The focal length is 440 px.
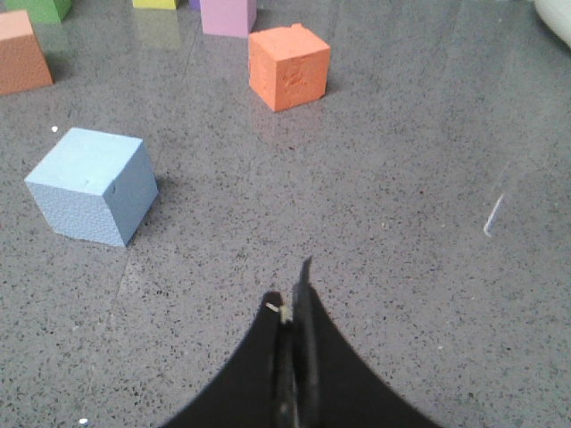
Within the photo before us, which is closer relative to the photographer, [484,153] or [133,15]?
[484,153]

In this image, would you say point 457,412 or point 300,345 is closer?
point 300,345

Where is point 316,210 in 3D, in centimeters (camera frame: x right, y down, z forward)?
(2.8, 0.6, 36.8)

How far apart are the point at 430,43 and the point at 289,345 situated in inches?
22.21

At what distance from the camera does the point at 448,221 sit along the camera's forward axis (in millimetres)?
364

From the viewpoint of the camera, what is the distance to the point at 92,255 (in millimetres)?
334

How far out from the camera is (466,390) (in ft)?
0.89

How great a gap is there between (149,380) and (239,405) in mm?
231

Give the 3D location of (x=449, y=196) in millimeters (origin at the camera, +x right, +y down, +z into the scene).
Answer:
(144, -6, 383)

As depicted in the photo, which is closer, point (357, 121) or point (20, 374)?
point (20, 374)

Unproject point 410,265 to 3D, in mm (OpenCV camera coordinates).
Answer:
(97, 47, 333)

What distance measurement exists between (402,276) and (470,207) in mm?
100

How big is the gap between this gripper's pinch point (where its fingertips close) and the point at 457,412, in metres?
0.20

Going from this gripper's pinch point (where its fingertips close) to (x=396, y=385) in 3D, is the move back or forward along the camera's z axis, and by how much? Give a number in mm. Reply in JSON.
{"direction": "forward", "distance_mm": 156}

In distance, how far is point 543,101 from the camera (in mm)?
486

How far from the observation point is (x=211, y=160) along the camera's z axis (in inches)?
16.05

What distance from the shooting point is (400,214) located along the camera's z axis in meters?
0.37

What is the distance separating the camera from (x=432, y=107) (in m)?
0.47

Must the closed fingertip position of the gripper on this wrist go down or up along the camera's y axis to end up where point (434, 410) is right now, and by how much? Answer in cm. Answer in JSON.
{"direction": "down", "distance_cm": 9.1}

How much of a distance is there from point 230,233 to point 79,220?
4.35 inches

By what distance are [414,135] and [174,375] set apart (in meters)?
0.31

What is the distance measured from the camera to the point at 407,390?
0.27 meters

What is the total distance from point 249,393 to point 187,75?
48.0 centimetres

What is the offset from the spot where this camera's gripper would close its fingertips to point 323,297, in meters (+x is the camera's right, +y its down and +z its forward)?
(0.026, 0.035, 0.196)

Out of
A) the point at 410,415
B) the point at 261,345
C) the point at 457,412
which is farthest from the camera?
the point at 457,412

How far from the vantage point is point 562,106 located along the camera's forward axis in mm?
480

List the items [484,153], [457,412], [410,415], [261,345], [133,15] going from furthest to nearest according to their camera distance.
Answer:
[133,15]
[484,153]
[457,412]
[261,345]
[410,415]
